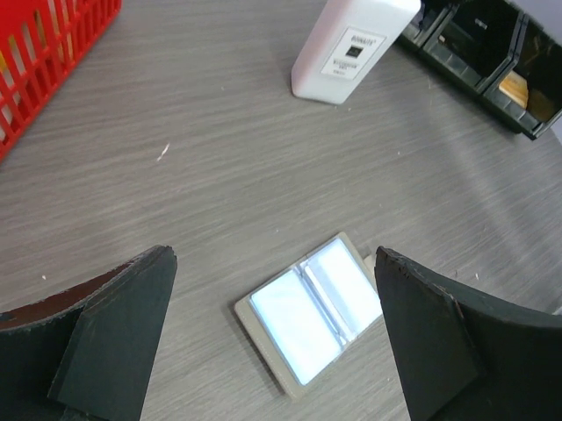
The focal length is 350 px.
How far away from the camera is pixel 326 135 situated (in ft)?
1.45

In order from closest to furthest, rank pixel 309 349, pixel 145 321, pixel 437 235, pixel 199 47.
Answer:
pixel 145 321 < pixel 309 349 < pixel 199 47 < pixel 437 235

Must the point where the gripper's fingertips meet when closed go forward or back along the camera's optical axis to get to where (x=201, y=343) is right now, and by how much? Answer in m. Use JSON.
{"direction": "forward", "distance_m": 0.164}

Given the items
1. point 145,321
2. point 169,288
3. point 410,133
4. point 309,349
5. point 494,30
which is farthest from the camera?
point 494,30

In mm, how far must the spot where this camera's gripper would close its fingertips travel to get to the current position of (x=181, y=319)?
204

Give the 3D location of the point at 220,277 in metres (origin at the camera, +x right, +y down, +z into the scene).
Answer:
(-0.060, 0.064, 0.339)

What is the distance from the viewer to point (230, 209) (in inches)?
14.41

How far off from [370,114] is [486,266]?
0.854 ft

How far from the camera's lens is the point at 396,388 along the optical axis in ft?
1.19

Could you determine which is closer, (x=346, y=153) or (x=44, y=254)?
(x=44, y=254)

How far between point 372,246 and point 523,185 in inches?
12.64

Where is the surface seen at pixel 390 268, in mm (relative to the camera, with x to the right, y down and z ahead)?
(41, 21, 130)

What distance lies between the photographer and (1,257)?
283 millimetres

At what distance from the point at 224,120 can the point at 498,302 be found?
1.180 feet

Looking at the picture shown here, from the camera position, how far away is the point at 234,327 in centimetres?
32.8

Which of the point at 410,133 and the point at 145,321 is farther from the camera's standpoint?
the point at 410,133

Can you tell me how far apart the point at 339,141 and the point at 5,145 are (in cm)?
34.9

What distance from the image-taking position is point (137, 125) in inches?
14.23

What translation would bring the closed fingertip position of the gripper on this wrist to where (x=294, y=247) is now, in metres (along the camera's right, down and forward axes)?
(0.017, 0.020, 0.227)

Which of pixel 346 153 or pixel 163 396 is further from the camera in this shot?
pixel 346 153

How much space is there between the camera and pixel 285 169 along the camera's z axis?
0.41 meters

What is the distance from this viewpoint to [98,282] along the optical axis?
9.9cm

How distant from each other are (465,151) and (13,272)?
57.8 cm

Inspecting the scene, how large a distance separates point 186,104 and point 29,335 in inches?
14.31

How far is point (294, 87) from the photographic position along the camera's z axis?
1.425 feet

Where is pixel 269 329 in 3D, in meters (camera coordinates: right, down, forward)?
(-0.012, 0.110, 0.324)

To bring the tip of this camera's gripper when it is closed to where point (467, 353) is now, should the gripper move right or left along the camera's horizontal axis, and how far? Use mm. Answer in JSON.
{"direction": "right", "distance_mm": 45}
